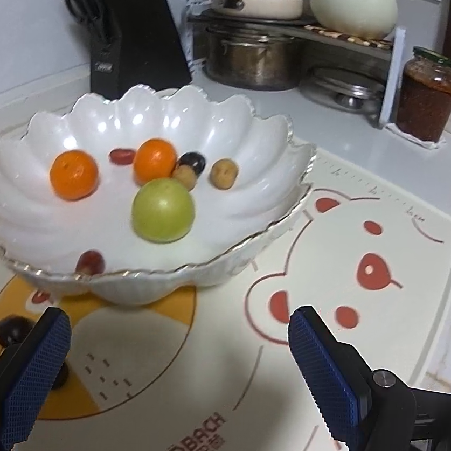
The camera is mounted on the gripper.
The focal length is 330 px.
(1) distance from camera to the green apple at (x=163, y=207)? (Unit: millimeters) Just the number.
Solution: 238
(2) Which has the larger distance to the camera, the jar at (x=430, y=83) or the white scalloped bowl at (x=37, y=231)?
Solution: jar
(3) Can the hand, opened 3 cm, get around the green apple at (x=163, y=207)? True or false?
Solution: False.
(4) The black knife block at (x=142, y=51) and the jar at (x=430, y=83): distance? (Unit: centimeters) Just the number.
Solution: 44.6
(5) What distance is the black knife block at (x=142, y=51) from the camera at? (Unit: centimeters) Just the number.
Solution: 46.1
